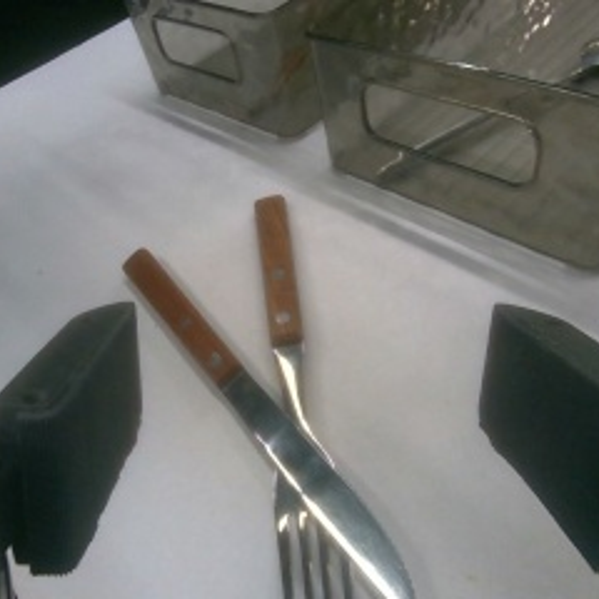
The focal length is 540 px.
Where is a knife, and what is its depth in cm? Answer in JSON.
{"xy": [333, 505], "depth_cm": 17.9}
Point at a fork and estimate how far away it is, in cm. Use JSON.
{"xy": [318, 567], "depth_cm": 17.1}
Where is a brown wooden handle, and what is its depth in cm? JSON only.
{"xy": [175, 308], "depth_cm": 24.5}
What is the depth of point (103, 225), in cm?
31.7
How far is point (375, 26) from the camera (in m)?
0.280
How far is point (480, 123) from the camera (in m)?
0.292
